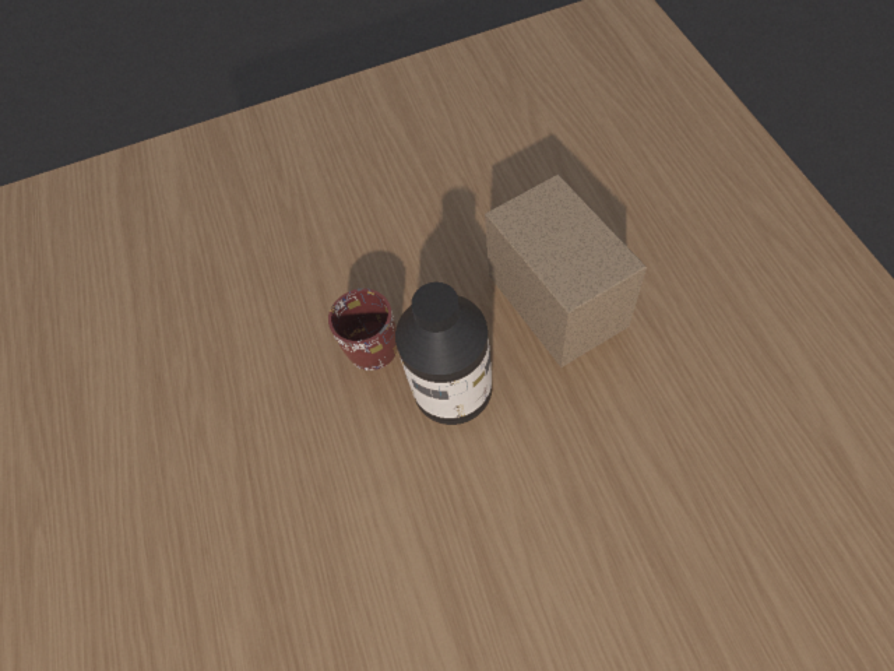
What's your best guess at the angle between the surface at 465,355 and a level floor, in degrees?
55
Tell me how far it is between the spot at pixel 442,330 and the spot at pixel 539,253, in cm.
11.0
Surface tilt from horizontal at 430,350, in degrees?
54
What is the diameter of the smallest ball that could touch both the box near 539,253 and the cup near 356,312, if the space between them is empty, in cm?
9.5
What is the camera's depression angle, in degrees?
61
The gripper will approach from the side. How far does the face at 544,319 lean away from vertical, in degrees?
0
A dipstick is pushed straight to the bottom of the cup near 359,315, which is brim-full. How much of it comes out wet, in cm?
4.5
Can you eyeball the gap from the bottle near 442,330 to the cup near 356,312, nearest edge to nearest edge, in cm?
2.2
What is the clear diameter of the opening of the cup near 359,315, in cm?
4.5
